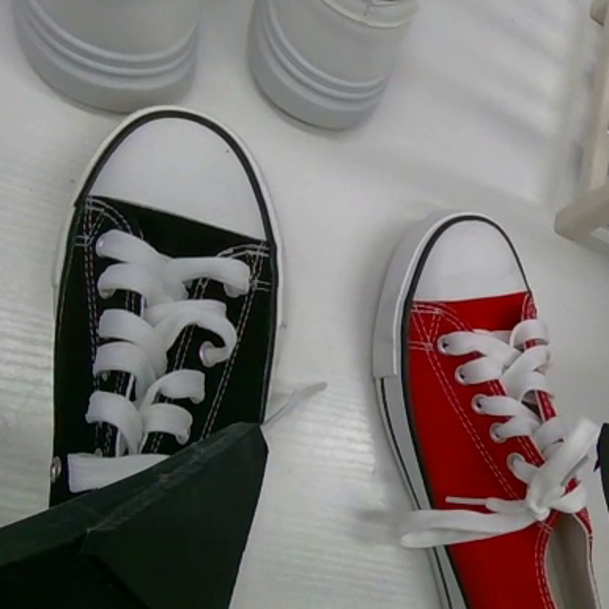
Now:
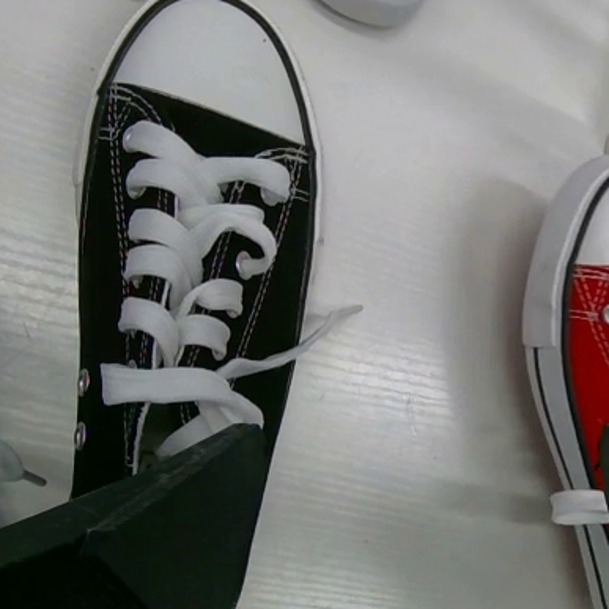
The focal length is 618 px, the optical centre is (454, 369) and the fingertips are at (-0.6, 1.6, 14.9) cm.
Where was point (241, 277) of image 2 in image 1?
[204, 366]
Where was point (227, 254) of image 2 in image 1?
[190, 345]
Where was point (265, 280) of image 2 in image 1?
[228, 367]
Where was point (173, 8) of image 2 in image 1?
[144, 128]
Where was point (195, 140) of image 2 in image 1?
[162, 245]
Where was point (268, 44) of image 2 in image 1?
[230, 155]
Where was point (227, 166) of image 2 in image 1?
[191, 265]
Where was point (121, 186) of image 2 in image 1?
[94, 287]
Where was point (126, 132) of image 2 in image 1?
[99, 240]
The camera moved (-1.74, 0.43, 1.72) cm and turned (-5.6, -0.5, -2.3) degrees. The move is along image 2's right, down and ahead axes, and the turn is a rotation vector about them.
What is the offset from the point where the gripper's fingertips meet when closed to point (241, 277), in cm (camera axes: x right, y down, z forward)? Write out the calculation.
Same point in image 1: (204, 366)
Lens distortion: small
Without the rotation = (204, 366) rotated by (5.6, 0.5, 2.3) degrees = (210, 296)
Parallax in x = 210 - 241 = -31 px
Pixels from centre = 210 - 454 = -244 px
Depth = (focal length × move right - pixels from centre × move ahead) / parallax = (618 × (-1.74) - (-244) × 1.72) / (-31) = (-1075.32 - (-419.68)) / (-31) = -655.64 / (-31) = 21.1 cm
Right of the camera = (x - centre x) × depth / focal length = (241 - 454) × 21.1 / 618 = -7.3 cm
Down from the camera = (y - centre y) × depth / focal length = (277 - 369) × 21.1 / 618 = -3.1 cm
From the fingertips = (right, down, depth) - fingertips = (-7.3, -3.1, 21.1) - (-0.6, 1.6, 14.9) = (-6.7, -4.7, 6.2) cm
Between the fingers? no
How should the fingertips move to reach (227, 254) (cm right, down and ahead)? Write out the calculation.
Same point in image 1: (190, 345)
Lens distortion: small
Without the rotation = (190, 345) rotated by (5.6, 0.5, 2.3) degrees = (196, 274)
Parallax in x = 196 - 227 = -31 px
Pixels from centre = 196 - 454 = -258 px
Depth = (focal length × move right - pixels from centre × move ahead) / parallax = (618 × (-1.74) - (-258) × 1.72) / (-31) = (-1075.32 - (-443.76)) / (-31) = -631.56 / (-31) = 20.4 cm
Right of the camera = (x - centre x) × depth / focal length = (227 - 454) × 20.4 / 618 = -7.5 cm
Down from the camera = (y - centre y) × depth / focal length = (254 - 369) × 20.4 / 618 = -3.8 cm
From the fingertips = (right, down, depth) - fingertips = (-7.5, -3.8, 20.4) - (-0.6, 1.6, 14.9) = (-6.9, -5.4, 5.5) cm
Between the fingers? no
